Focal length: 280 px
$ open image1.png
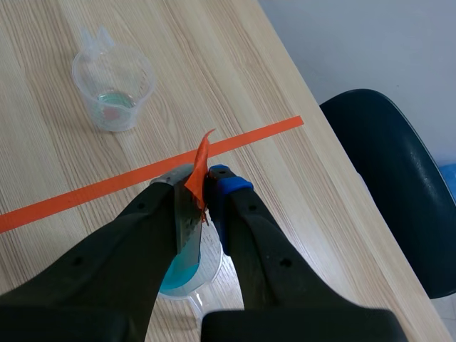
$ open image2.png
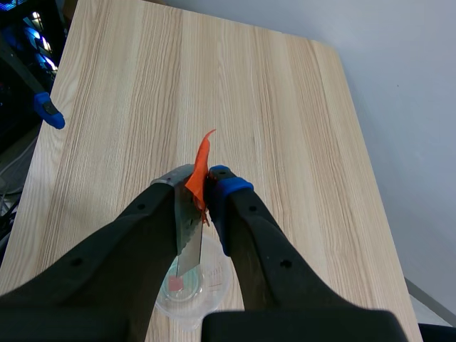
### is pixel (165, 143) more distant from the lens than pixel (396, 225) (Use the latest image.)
nope

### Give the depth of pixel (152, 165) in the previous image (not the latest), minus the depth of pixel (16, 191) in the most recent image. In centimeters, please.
-58

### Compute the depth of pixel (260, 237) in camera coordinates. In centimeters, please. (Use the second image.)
8

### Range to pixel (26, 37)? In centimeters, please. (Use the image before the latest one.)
40

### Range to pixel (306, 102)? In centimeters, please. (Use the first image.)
58

